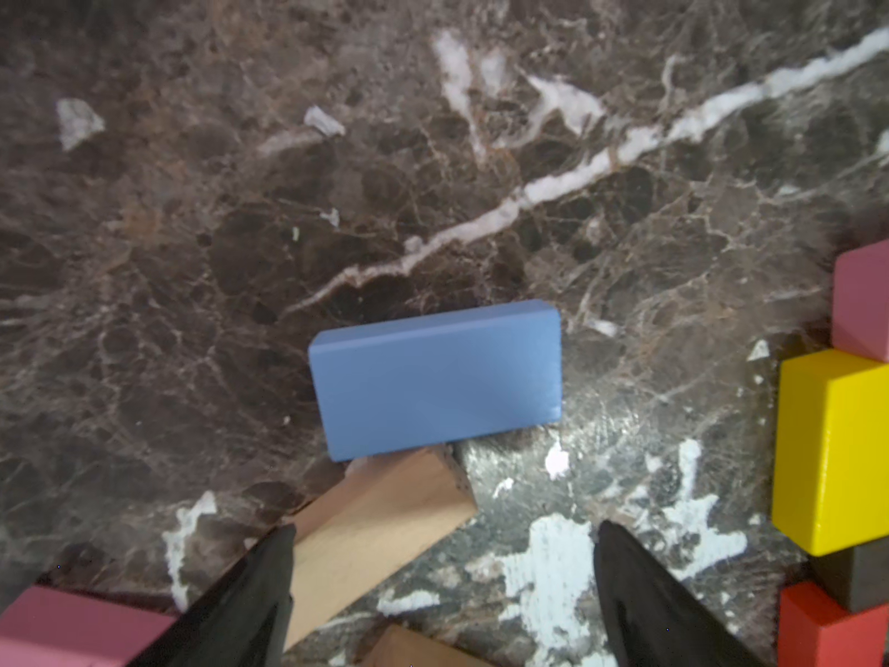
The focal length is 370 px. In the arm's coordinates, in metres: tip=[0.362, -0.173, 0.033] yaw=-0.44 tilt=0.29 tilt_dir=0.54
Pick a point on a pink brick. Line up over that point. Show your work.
Pink brick: pixel (885, 297)
Where the gripper would land: (442, 525)
Error right in the picture ~ 0.122 m
Error up in the picture ~ 0.055 m
Picture right, in the arm's axes = (cos(yaw), sin(yaw)) = (cos(-0.44), sin(-0.44)) = (0.905, -0.426)
Picture up, in the arm's axes = (-sin(yaw), cos(yaw)) = (0.426, 0.905)
Move = error right * picture right + error up * picture up = 0.122 * (0.905, -0.426) + 0.055 * (0.426, 0.905) = (0.134, -0.002) m
New position = tip + move = (0.362, -0.173) + (0.134, -0.002) = (0.496, -0.175) m
Length of the move = sqrt(0.134**2 + (-0.002)**2) = 0.134 m
Lined up before the move (within 0.02 m)? 0.134 >= 0.02, so no
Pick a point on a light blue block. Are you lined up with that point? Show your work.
Light blue block: pixel (448, 376)
Where the gripper would land: (442, 525)
Error right in the picture ~ 0.001 m
Error up in the picture ~ 0.040 m
Picture right, in the arm's axes = (cos(yaw), sin(yaw)) = (cos(-0.44), sin(-0.44)) = (0.905, -0.426)
Picture up, in the arm's axes = (-sin(yaw), cos(yaw)) = (0.426, 0.905)
Move = error right * picture right + error up * picture up = 0.001 * (0.905, -0.426) + 0.040 * (0.426, 0.905) = (0.018, 0.036) m
New position = tip + move = (0.362, -0.173) + (0.018, 0.036) = (0.380, -0.137) m
Length of the move = sqrt(0.018**2 + 0.036**2) = 0.040 m
Lined up (within 0.02 m)? 0.040 >= 0.02, so no
